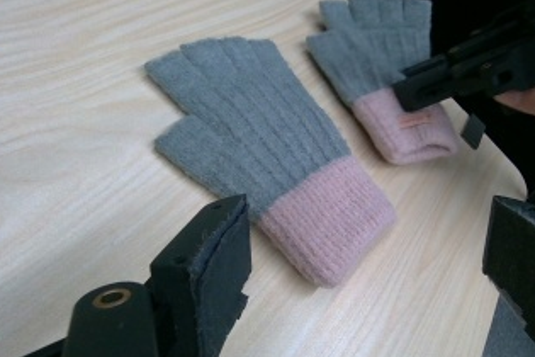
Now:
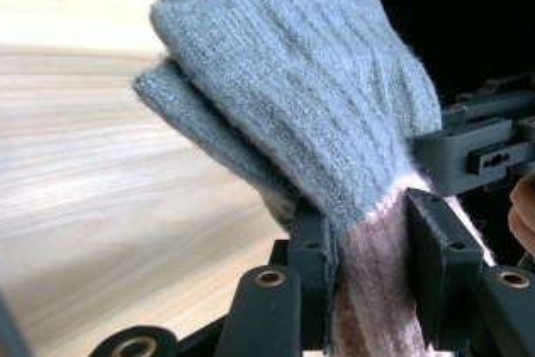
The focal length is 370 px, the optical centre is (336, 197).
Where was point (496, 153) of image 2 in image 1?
moved
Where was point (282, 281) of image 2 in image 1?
on the gripper
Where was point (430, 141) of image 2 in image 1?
moved
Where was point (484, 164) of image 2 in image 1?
moved
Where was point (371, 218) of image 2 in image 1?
moved
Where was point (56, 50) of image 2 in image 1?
out of view
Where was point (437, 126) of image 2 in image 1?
moved
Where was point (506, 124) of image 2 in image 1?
moved
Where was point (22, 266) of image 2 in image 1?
out of view
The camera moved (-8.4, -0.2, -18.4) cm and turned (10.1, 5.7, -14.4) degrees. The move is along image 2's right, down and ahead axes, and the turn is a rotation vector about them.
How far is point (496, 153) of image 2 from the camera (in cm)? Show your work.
Same point in image 1: it moved, so can't triangulate
Estimated depth: about 14.0 cm
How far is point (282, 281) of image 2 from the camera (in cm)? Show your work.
Same point in image 1: it moves with the camera, so can't triangulate
Estimated depth: about 7.0 cm
